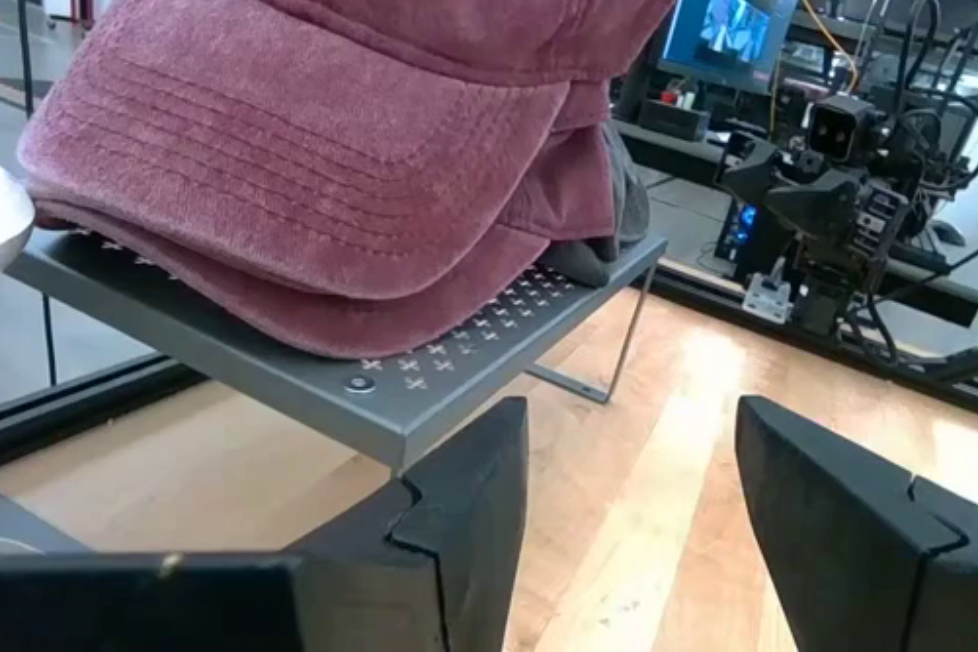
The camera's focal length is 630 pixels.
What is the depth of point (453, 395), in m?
0.18
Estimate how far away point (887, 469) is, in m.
0.08
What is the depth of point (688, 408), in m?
0.52
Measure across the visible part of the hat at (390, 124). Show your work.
Actual size ≈ 17.7 cm
Endpoints: (30, 124), (588, 124)
Size in pixels = 588 − 30 = 558 px
